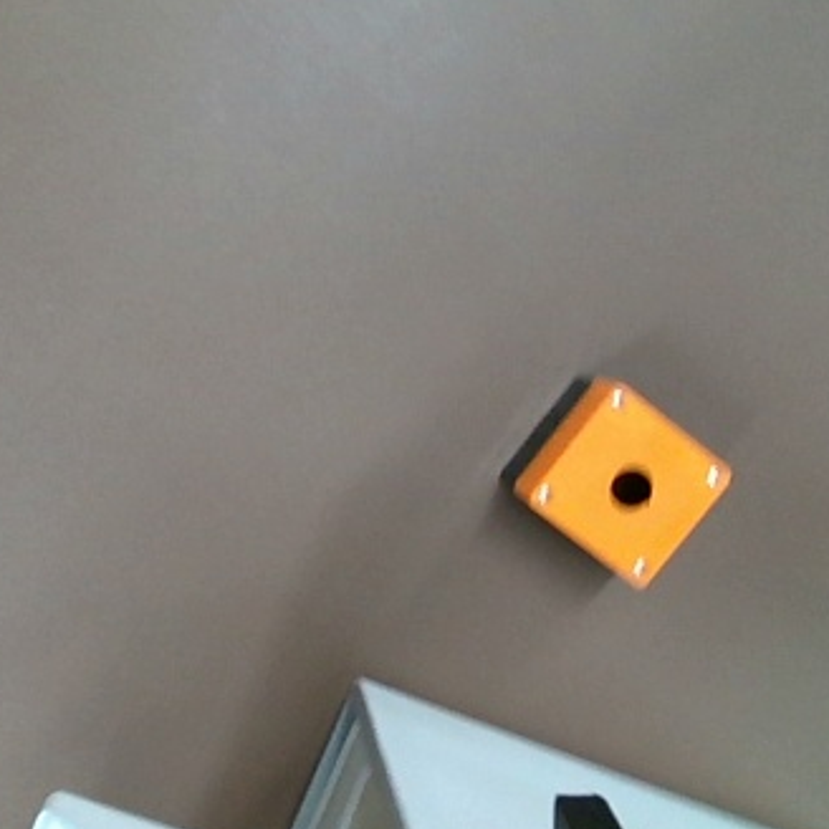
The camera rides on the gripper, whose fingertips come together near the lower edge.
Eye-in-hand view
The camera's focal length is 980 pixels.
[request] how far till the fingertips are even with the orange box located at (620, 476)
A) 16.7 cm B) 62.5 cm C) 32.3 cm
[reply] C)
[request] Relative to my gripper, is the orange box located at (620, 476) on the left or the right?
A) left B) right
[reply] B)
